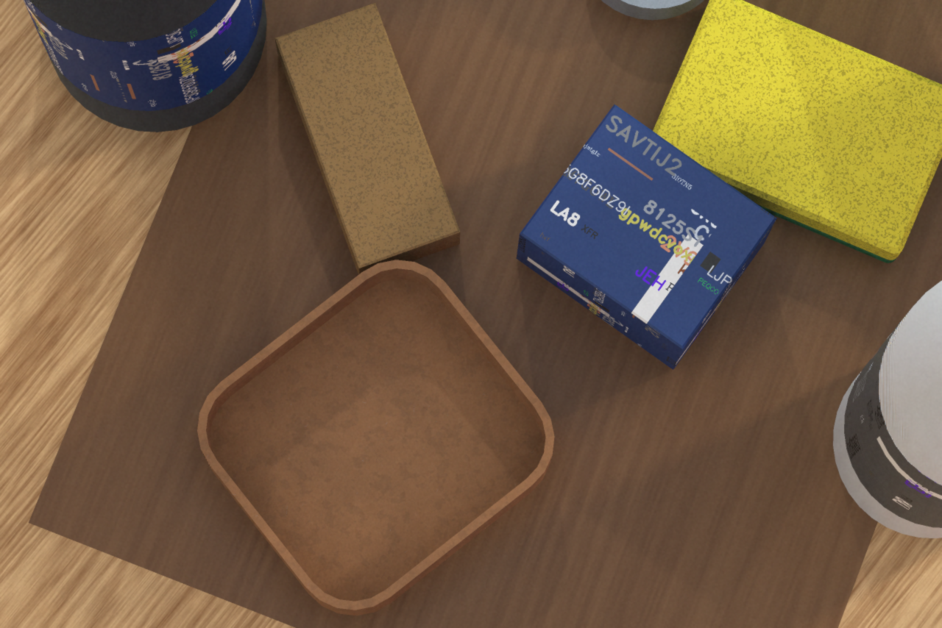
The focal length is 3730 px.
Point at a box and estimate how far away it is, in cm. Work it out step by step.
Pixel: (643, 236)
Opposite edges: (561, 177), (726, 295)
Span in pixels = √((726 − 561)² + (295 − 177)²) = 203 px
Physical span ≈ 7.7 cm
Depth = focal length × physical span / span in pixels = 3730 × 7.7 / 203 = 141.5 cm
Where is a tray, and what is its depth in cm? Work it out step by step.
Pixel: (376, 437)
Opposite edges: (258, 529), (494, 344)
Span in pixels = √((494 − 258)² + (529 − 344)²) = 300 px
Physical span ≈ 11.5 cm
Depth = focal length × physical span / span in pixels = 3730 × 11.5 / 300 = 143.0 cm
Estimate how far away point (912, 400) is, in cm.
126.2
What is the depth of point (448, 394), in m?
1.455
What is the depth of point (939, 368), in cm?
124.4
